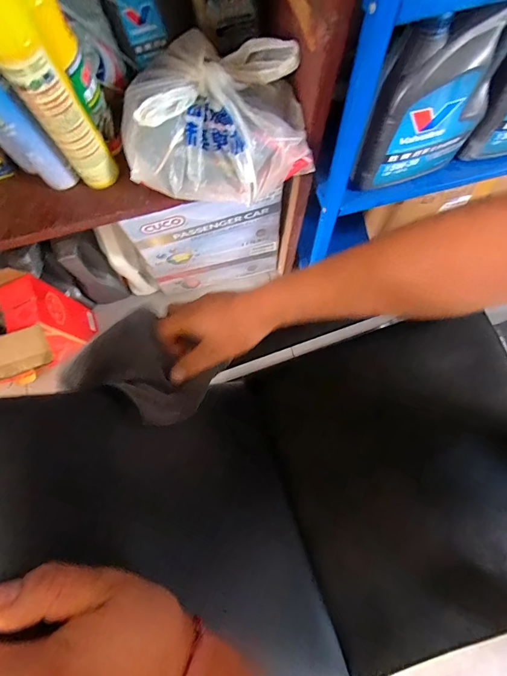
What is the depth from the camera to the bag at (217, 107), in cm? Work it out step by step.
Edges: (121, 119), (303, 119)
Actual size across the line of sight: about 29.9 cm
Apparent size = 303 - 121 = 182 px
Focal length: about 340 px
Distance = focal length * actual size / apparent size = 340 * 29.9 / 182 = 55.9 cm
